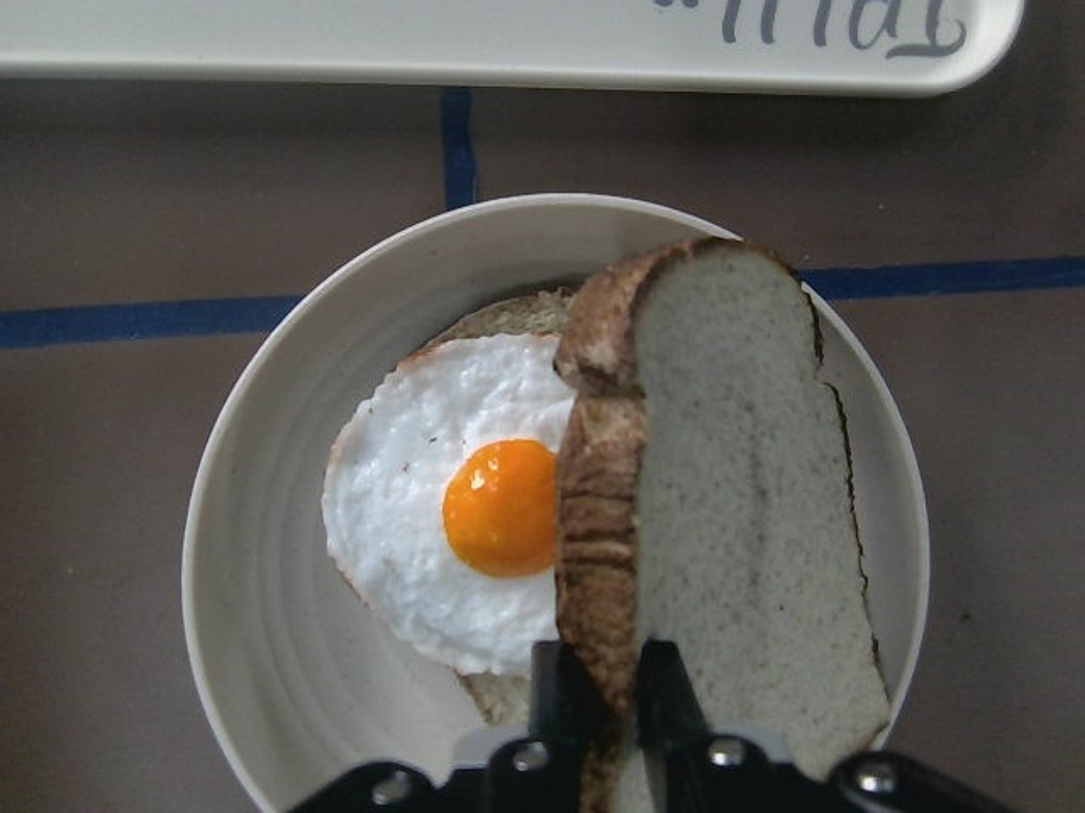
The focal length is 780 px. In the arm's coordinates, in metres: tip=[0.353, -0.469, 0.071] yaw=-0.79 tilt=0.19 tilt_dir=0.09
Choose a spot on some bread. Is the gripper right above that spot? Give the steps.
Bread: at (709, 537)
Where the gripper would land: (605, 695)
Error right in the picture ≈ 0.018 m
Error up in the picture ≈ 0.033 m
Picture right, in the arm's axes = (cos(yaw), sin(yaw)) = (cos(-0.79), sin(-0.79)) = (0.704, -0.710)
Picture up, in the arm's axes = (-sin(yaw), cos(yaw)) = (0.710, 0.704)
Move = error right * picture right + error up * picture up = 0.018 * (0.704, -0.710) + 0.033 * (0.710, 0.704) = (0.036, 0.010) m
New position = tip + move = (0.353, -0.469) + (0.036, 0.010) = (0.389, -0.459) m
Length of the move = sqrt(0.036^2 + 0.010^2) = 0.037 m
Lined up (within 0.02 m)? 0.037 >= 0.02, so no
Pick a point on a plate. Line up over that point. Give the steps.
Plate: at (311, 693)
Where the gripper would land: (605, 695)
Error right in the picture ≈ -0.069 m
Error up in the picture ≈ -0.014 m
Picture right, in the arm's axes = (cos(yaw), sin(yaw)) = (cos(-0.79), sin(-0.79)) = (0.704, -0.710)
Picture up, in the arm's axes = (-sin(yaw), cos(yaw)) = (0.710, 0.704)
Move = error right * picture right + error up * picture up = -0.069 * (0.704, -0.710) + (-0.014) * (0.710, 0.704) = (-0.059, 0.039) m
New position = tip + move = (0.353, -0.469) + (-0.059, 0.039) = (0.294, -0.430) m
Length of the move = sqrt((-0.059)^2 + 0.039^2) = 0.071 m
Lined up before the move (within 0.02 m)? 0.071 >= 0.02, so no
